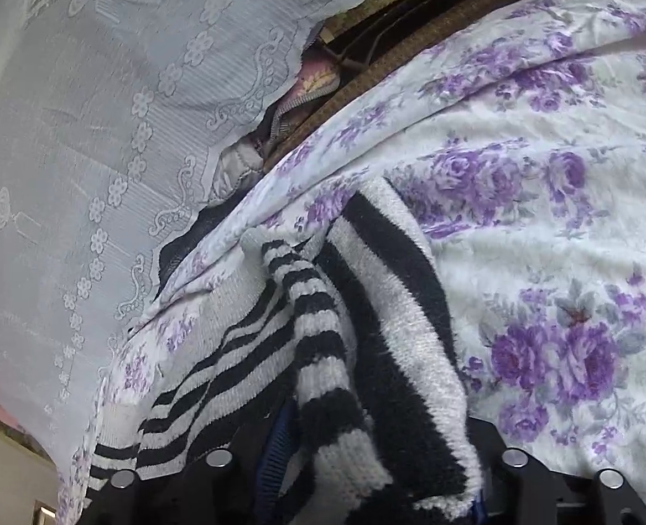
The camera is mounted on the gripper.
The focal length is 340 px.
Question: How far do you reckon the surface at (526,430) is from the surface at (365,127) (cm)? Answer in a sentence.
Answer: In the real scene, the surface at (526,430) and the surface at (365,127) are separated by 19.2 cm, point to point.

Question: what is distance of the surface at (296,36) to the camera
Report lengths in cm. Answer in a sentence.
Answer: The distance between the lens and the surface at (296,36) is 37.1 cm.

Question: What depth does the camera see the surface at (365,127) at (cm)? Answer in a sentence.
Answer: The range from the camera to the surface at (365,127) is 20.7 cm.

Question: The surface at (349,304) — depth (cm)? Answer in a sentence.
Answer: The range from the camera to the surface at (349,304) is 13.0 cm.

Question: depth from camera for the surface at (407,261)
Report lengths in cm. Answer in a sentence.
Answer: The estimated depth of the surface at (407,261) from the camera is 12.1 cm.

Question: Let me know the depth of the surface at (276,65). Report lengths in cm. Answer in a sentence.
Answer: The distance from the camera to the surface at (276,65) comes out to 39.7 cm.

